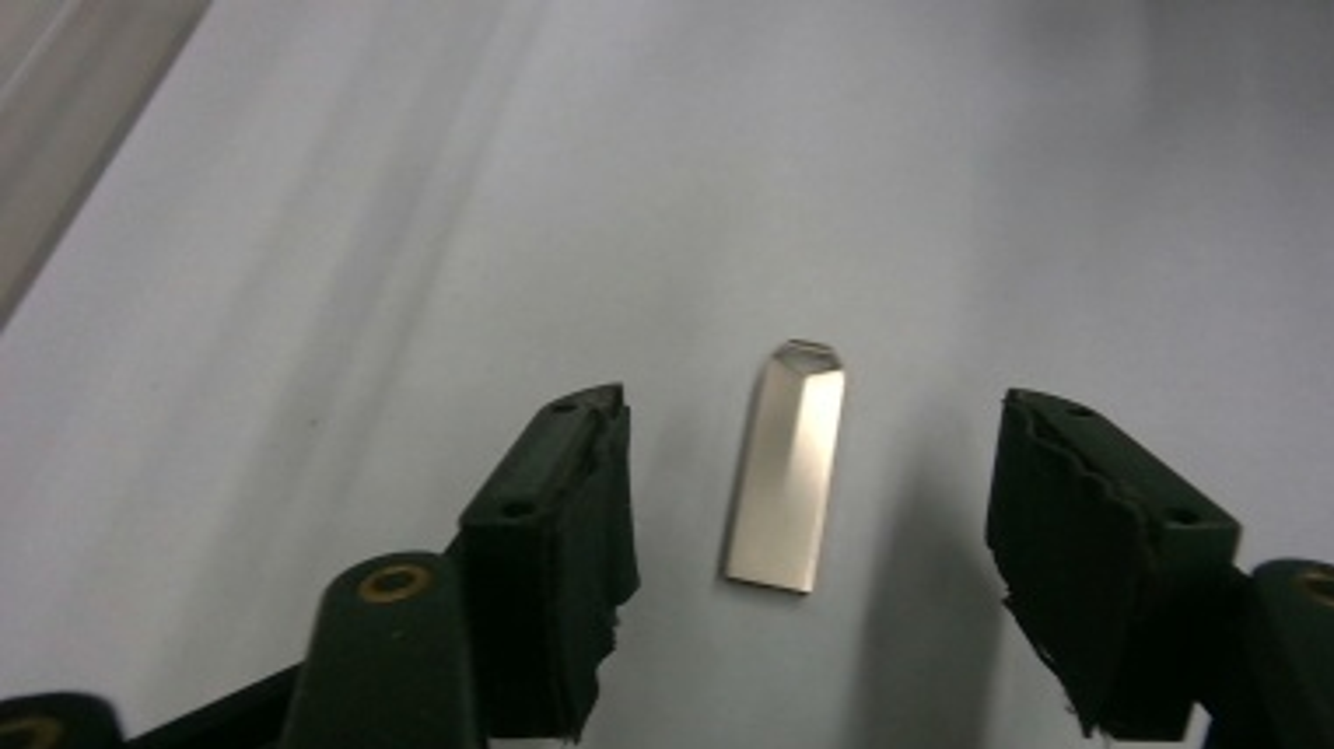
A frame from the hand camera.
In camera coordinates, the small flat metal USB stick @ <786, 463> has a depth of 11.6 centimeters.
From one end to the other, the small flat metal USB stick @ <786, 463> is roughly 4.0 centimeters.
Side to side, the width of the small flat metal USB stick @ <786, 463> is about 1.4 centimeters.
